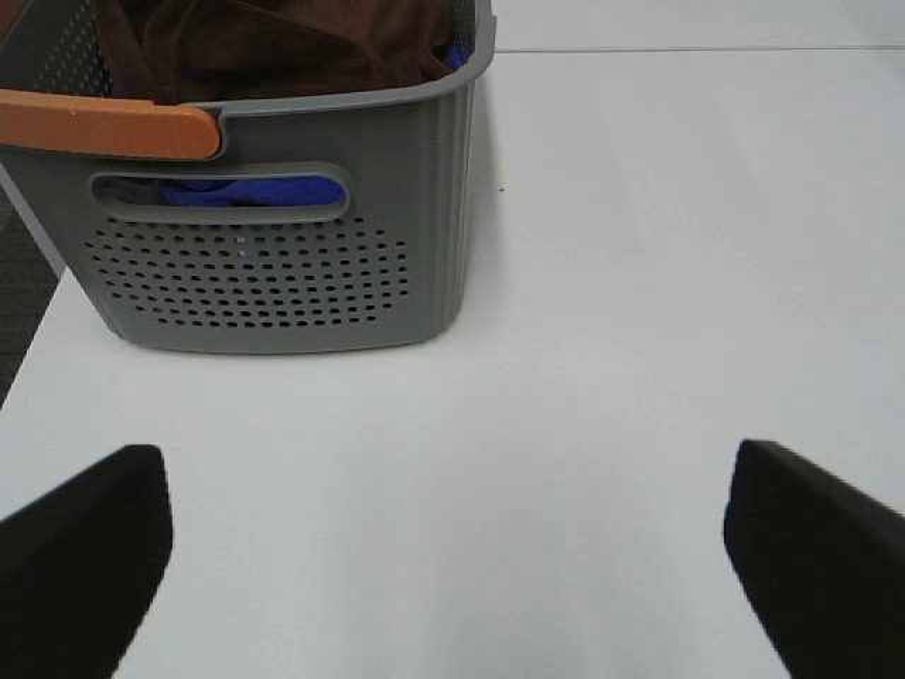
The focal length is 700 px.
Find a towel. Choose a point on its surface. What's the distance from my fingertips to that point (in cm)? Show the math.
Where the fingertips would meet: at (449, 492), depth ≈ 12.1 cm
Towel: at (269, 41), depth ≈ 45.2 cm
Forward = object depth - fingertip depth = 45.2 - 12.1 = 33.1 cm
Right of the fingertips ≈ -11.6 cm
Down from the fingertips ≈ -20.4 cm
Straight-line distance = √(forward² + right² + down²) = √(33.1² + (-11.6)² + (-20.4)²) = 40.6 cm
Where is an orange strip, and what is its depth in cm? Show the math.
Position in the image: (106, 123)
Edges: (107, 156), (112, 98)
Apparent size = √((112 - 107)² + (156 - 98)²) = 58 px
Actual size ≈ 2.5 cm
Distance from the camera = focal length · actual size / apparent size = 700 · 2.5 / 58 = 30.2 cm
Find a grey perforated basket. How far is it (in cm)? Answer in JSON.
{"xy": [269, 283], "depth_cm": 38.8}
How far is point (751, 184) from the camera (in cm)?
56.1
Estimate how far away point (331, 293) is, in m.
0.398
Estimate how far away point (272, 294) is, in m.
0.395
